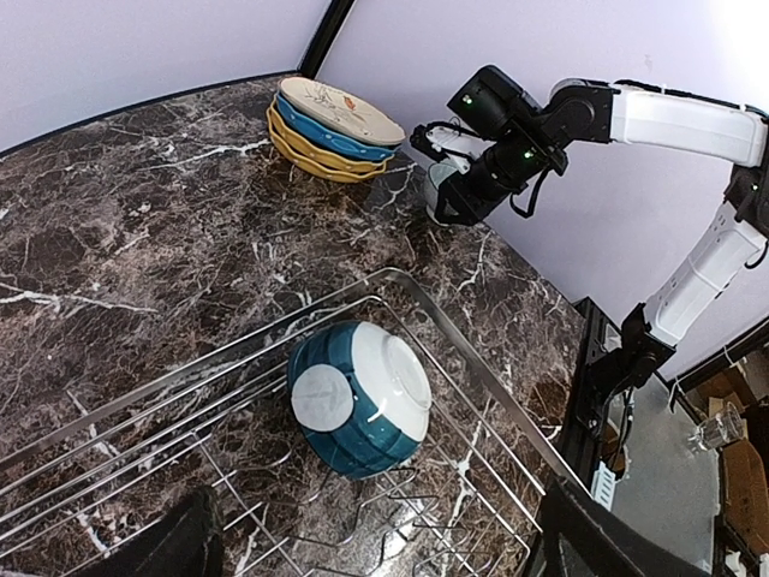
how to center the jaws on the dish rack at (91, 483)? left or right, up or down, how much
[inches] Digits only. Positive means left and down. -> (8.0, 5.1)
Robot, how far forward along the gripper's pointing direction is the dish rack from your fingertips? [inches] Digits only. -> 3.3
